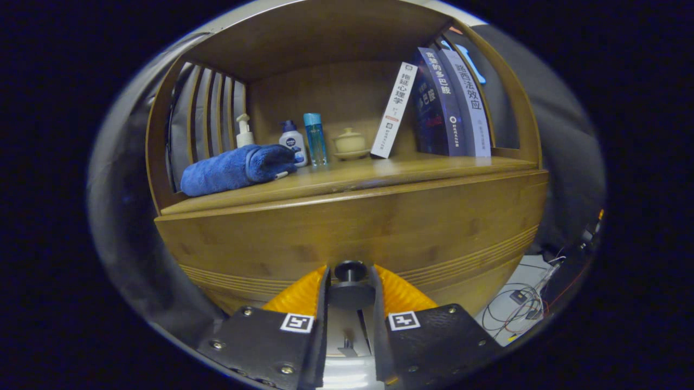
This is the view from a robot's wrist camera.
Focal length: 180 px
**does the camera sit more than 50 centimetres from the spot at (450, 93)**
nope

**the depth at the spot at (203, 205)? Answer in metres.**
0.149 metres from the camera.

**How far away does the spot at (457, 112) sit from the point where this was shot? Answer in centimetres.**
That's 22.3 centimetres.

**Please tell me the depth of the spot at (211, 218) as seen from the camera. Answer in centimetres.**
Depth: 12.9 centimetres.

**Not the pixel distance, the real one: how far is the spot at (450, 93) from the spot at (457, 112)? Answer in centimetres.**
It comes to 4.2 centimetres.

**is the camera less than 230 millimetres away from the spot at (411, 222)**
yep

